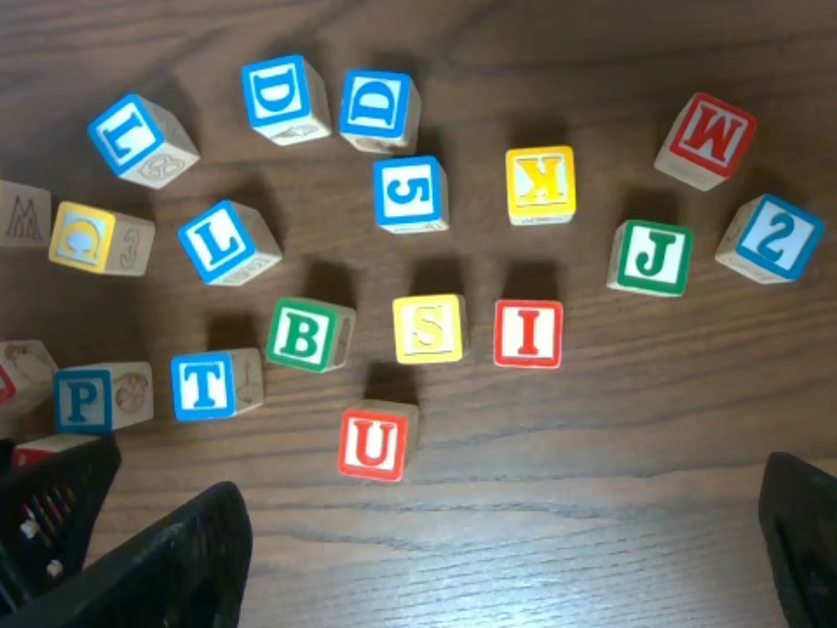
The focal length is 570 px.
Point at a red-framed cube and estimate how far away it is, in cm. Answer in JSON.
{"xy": [529, 320], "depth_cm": 25.3}
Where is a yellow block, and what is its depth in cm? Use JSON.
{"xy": [428, 314], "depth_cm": 25.7}
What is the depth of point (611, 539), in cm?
28.1
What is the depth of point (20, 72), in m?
0.305
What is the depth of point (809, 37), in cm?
27.3
